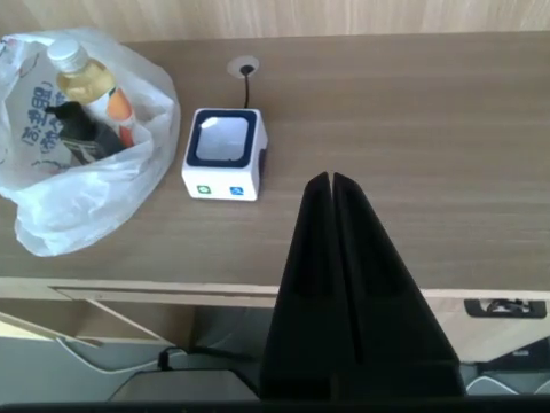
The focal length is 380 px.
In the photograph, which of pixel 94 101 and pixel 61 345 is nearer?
pixel 94 101

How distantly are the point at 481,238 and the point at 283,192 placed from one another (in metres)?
0.26

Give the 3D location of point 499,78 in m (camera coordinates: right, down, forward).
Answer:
(0.365, -0.209, 0.585)

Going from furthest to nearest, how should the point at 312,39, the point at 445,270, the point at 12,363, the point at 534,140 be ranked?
the point at 12,363
the point at 312,39
the point at 534,140
the point at 445,270

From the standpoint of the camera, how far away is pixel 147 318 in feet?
2.92

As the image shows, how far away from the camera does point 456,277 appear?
1.421ft

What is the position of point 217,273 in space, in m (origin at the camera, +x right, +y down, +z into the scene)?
(-0.071, 0.083, 0.469)

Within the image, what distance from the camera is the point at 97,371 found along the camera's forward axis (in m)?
1.15

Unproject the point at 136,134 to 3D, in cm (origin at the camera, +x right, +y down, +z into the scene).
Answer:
(-18.5, -9.6, 51.5)

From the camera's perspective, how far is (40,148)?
57.9cm

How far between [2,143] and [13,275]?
189mm

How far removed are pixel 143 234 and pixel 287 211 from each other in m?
0.19

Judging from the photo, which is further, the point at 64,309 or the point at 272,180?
the point at 64,309

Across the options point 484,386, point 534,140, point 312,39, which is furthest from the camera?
point 484,386

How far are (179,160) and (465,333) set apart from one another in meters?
0.61

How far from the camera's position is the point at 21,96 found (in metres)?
0.57

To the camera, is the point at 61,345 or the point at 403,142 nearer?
the point at 403,142

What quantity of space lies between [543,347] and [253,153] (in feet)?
3.38

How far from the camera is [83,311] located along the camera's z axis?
42.90 inches

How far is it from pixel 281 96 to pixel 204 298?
34.4 cm

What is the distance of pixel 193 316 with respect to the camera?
3.820ft

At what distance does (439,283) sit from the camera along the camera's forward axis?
431 millimetres

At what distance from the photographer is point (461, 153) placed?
0.52 metres
